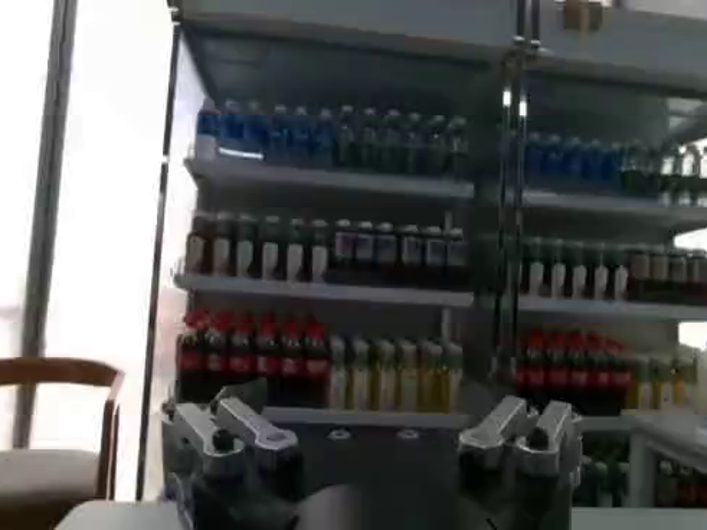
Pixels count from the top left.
Operator: Tell me if the surface at (357,241) is beyond 0.7 m from the camera.
Robot: yes
Operator: How far does the surface at (235,319) lie from the point of view of this shot? A rough figure will do.
Robot: approximately 1.5 m
Operator: Say the depth of the surface at (421,190). A rough figure will do.
Robot: approximately 1.5 m
Operator: Depth reading at the surface at (88,452)? A rough figure will do.
Robot: approximately 1.5 m
Operator: Looking at this photo, what's the depth of the surface at (647,396)? A rough figure will do.
Robot: approximately 1.5 m
Operator: For the log: distance between the surface at (421,190) and the surface at (213,85)? A rough figure will do.
Robot: approximately 0.8 m
Operator: Which is further off, the surface at (213,85) or the surface at (638,493)?
Robot: the surface at (213,85)
Operator: The surface at (357,241) and the surface at (235,319): distance? A rough figure will do.
Robot: approximately 0.5 m
